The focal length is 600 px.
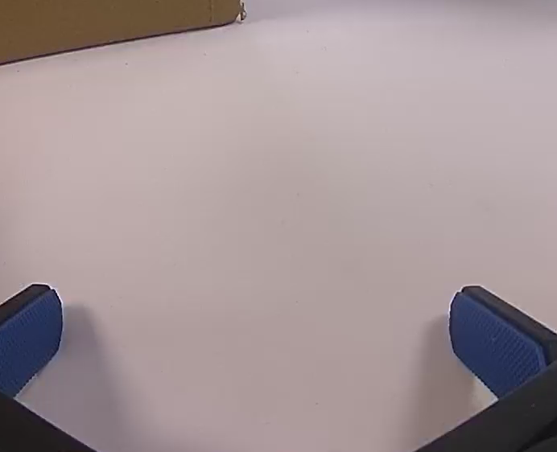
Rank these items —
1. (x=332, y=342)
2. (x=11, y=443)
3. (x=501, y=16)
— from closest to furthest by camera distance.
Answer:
(x=11, y=443) < (x=332, y=342) < (x=501, y=16)

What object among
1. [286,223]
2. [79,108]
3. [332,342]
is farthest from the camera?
[79,108]

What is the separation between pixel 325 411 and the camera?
14.1cm

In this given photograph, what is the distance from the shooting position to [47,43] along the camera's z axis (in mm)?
249

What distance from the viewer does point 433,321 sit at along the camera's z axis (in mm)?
160

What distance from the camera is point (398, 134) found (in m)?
0.220

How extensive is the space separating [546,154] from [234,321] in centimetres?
13.7

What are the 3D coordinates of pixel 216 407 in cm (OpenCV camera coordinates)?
(-1.5, 4.4, 14.0)

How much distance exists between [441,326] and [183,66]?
0.517 ft

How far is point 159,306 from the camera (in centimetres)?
16.1

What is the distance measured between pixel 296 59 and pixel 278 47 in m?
0.014

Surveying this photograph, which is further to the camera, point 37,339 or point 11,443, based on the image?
point 37,339

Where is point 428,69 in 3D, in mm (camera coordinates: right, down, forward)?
(67, -68, 255)

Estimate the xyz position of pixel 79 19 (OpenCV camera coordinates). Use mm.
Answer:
(-89, -91, 247)

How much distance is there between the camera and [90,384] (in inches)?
5.59

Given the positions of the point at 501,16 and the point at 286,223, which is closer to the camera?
the point at 286,223

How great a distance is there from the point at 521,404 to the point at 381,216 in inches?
4.55

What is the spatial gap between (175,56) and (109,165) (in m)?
0.078

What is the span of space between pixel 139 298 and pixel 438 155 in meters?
0.117

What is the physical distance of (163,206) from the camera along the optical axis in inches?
7.44

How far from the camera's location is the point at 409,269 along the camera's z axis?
0.174 meters

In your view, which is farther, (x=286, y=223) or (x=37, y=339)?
(x=286, y=223)

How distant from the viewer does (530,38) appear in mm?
287
